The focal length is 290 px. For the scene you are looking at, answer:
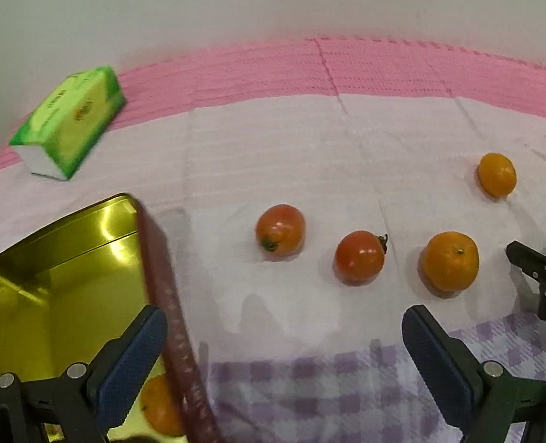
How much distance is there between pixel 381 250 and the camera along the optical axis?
0.171 meters

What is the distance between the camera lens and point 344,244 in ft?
0.567

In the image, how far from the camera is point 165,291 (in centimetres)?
16.5

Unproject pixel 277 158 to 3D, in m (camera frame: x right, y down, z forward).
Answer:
(0.003, -0.053, 0.243)

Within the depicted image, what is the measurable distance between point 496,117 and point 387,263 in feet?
0.822

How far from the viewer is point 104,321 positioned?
18.0 centimetres

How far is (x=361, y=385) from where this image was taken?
0.148 m

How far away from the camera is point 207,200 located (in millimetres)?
228

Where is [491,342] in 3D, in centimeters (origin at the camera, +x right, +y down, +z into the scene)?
(14.9, 8.3, 14.6)

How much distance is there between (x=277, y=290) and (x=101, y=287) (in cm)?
13.6

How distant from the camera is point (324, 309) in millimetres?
176

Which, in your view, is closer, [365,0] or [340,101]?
[340,101]

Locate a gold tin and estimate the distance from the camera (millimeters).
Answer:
(50, 282), 198 millimeters

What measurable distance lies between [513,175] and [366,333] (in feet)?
0.598

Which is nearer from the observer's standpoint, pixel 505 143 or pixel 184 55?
pixel 505 143

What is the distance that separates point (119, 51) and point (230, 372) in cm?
44.5

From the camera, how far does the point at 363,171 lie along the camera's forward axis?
9.01 inches

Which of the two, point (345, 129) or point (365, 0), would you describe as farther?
point (365, 0)

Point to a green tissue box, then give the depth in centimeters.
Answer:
[69, 121], 24.1 centimeters

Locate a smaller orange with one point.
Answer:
(497, 174)
